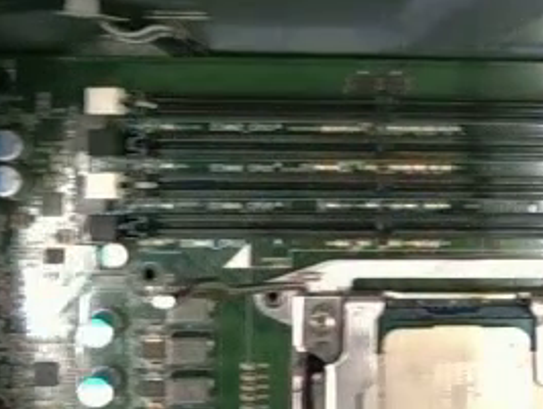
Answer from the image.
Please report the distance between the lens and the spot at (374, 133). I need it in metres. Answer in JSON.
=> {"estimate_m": 0.22}
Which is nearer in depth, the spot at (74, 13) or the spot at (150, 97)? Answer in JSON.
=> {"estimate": "spot at (74, 13)"}
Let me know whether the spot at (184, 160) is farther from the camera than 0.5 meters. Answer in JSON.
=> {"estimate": false}
